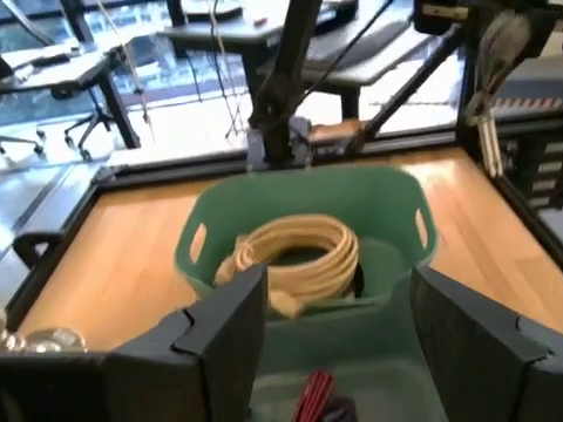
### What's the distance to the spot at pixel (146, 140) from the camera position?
roughly 2.806 m

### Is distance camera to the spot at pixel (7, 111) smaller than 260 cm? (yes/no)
no

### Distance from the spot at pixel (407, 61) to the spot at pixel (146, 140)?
roughly 2.222 m

